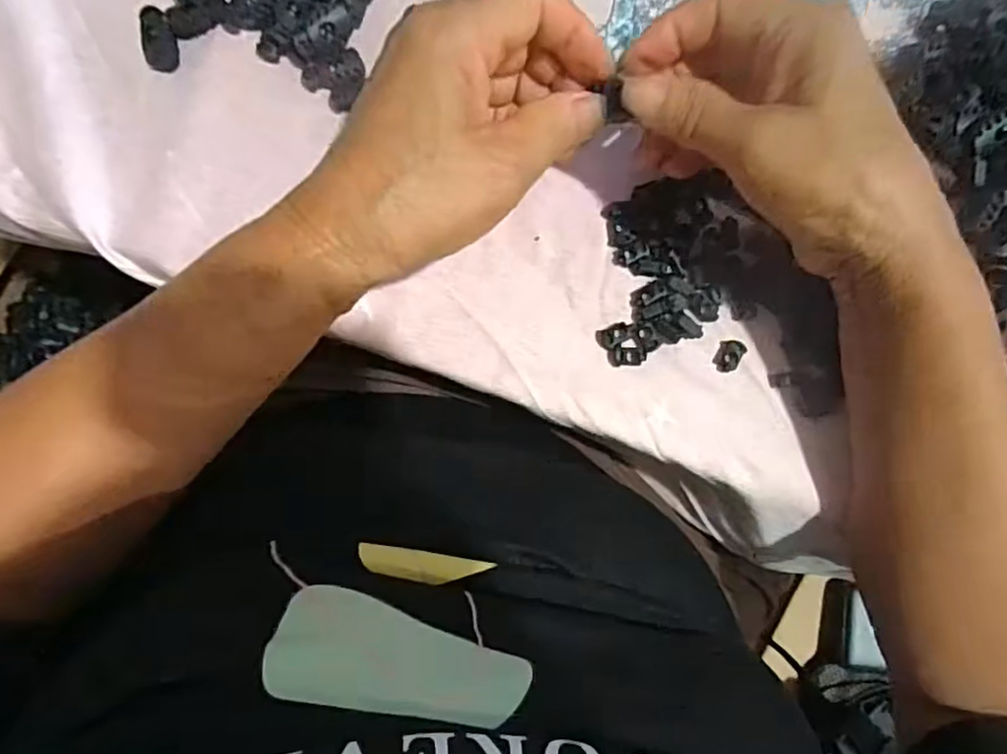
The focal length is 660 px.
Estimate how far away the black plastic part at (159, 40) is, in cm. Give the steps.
Opposite edges: (152, 6), (165, 73)
Actual size ≈ 3.3 cm
Size in the image = √((165 − 152)² + (73 − 6)²) = 68 px
Depth = focal length × actual size / size in the image = 660 × 3.3 / 68 = 32.0 cm
